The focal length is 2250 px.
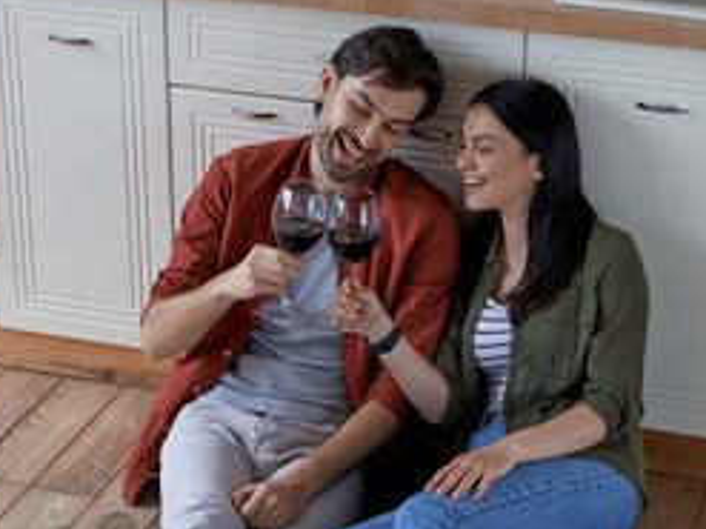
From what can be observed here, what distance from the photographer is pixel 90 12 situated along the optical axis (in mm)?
4229

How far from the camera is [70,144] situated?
4350 millimetres

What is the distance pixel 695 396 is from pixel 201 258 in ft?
3.11

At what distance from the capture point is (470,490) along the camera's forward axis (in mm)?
3550

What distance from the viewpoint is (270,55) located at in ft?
13.6

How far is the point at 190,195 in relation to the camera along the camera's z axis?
4.17m

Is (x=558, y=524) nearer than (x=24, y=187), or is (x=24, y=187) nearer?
(x=558, y=524)

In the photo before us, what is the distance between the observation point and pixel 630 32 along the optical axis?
387 centimetres

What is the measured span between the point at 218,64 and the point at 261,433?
0.73 metres

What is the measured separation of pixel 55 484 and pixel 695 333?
1.22 metres

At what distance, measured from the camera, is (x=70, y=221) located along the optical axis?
4423 mm

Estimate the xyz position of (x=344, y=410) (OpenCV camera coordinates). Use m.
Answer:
(-0.02, 0.26, 3.95)

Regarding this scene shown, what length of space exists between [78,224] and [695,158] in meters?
1.24

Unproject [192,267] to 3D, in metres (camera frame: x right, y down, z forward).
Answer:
(-0.28, 0.01, 3.92)

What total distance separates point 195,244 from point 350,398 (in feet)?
1.26

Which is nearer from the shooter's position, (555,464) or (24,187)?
(555,464)

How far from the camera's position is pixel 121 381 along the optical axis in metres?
4.60

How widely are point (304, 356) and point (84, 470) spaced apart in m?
0.56

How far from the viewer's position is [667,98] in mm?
3912

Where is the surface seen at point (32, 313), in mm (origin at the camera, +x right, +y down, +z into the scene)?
(-648, 98, 4545)
